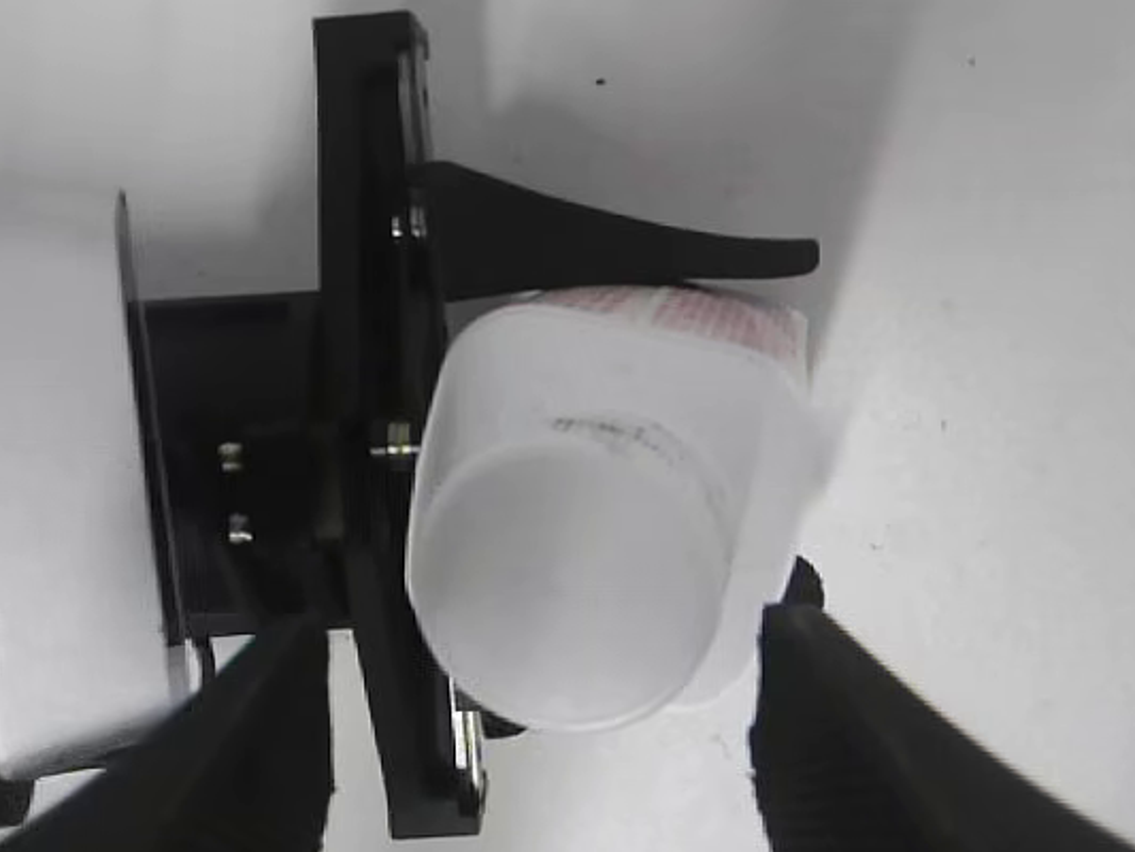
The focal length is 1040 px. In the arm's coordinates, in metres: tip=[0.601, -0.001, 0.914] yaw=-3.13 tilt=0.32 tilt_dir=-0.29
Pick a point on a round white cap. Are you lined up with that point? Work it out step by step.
Round white cap: pixel (563, 582)
Spot straight below the gripper: (560, 657)
Error right in the picture ≈ 0.000 m
Error up in the picture ≈ 0.010 m
Picture right, in the arm's axes = (cos(yaw), sin(yaw)) = (cos(-3.13), sin(-3.13)) = (-1.000, -0.012)
Picture up, in the arm's axes = (-sin(yaw), cos(yaw)) = (0.012, -1.000)
Move = error right * picture right + error up * picture up = 0.000 * (-1.000, -0.012) + 0.010 * (0.012, -1.000) = (0.000, -0.010) m
Goal = tip + move = (0.601, -0.001) + (0.000, -0.010) = (0.601, -0.011) m
Length of the move = sqrt(0.000^2 + (-0.010)^2) = 0.010 m
Lined up (within 0.02 m)? 0.010 < 0.02, so yes
